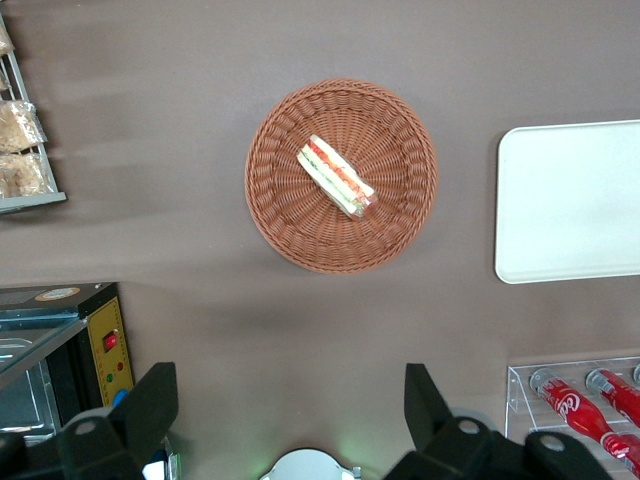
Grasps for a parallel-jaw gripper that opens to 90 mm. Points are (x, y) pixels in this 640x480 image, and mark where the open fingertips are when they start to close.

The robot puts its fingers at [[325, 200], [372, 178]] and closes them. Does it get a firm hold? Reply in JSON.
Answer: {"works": true}

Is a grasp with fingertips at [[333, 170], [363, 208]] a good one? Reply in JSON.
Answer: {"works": false, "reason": "slips"}

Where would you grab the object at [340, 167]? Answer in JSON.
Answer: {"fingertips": [[324, 198], [359, 167]]}

